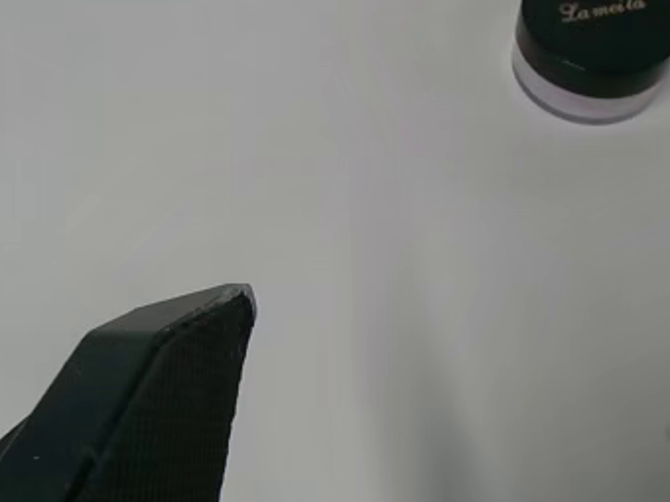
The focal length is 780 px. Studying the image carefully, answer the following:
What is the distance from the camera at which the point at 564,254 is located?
0.217 metres

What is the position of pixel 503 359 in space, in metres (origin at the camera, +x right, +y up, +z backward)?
(0.045, -0.029, -0.204)

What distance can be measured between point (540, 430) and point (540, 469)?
0.010m

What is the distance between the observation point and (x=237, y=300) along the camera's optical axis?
97mm

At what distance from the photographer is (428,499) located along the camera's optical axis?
0.189m

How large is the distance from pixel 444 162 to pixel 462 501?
101 mm

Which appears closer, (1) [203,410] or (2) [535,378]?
(1) [203,410]

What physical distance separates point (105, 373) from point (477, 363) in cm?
14.5

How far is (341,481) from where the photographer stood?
193 millimetres

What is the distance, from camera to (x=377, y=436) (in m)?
0.198

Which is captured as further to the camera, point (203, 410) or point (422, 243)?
point (422, 243)

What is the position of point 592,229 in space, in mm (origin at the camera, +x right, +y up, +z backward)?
(75, 6, -220)

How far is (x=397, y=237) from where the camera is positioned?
0.741ft

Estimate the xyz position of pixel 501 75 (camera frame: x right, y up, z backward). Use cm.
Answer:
(5.5, 5.8, -25.2)

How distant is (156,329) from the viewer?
0.079 meters

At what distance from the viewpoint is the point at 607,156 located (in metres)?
0.233

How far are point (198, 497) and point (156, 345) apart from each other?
18 mm

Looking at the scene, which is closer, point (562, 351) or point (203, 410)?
point (203, 410)

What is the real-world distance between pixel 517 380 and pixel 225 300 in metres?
0.127

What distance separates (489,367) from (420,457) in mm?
30

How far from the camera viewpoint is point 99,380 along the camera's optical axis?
0.234ft
